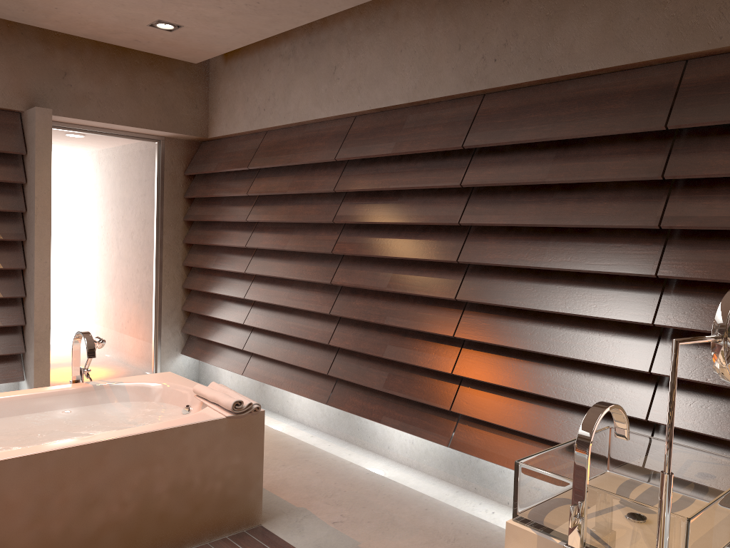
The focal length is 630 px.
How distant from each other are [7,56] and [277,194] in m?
1.95

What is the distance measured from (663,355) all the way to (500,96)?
145 centimetres

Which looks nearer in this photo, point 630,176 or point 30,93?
point 630,176

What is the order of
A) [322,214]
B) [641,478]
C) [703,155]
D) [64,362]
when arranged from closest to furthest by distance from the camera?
[641,478]
[703,155]
[322,214]
[64,362]

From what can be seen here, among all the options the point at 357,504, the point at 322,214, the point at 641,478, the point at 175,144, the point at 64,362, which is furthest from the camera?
the point at 175,144

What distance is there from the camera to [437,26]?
3341mm

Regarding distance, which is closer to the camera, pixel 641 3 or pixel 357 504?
pixel 641 3

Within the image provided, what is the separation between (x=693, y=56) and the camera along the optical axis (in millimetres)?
2454

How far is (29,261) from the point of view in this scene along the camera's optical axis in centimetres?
418

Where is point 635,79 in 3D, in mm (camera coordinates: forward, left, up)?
(2625, -1123, 807)

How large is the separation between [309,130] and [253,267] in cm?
106

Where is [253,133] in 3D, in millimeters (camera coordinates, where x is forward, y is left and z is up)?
(4795, 846, 1063)

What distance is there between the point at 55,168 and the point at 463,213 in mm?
3172

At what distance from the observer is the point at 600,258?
104 inches

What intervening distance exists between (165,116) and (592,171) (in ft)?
11.3

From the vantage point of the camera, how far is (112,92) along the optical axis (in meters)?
4.60

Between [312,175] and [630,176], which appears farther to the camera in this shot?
[312,175]

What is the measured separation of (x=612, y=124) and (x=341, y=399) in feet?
7.26

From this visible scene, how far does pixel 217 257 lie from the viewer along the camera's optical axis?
4993 mm

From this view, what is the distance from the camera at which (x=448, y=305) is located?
10.9ft

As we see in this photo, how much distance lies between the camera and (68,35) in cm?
437

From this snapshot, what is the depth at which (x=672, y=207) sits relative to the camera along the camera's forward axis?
7.99 feet

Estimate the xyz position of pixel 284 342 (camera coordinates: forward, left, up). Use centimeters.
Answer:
(437, 55, -48)
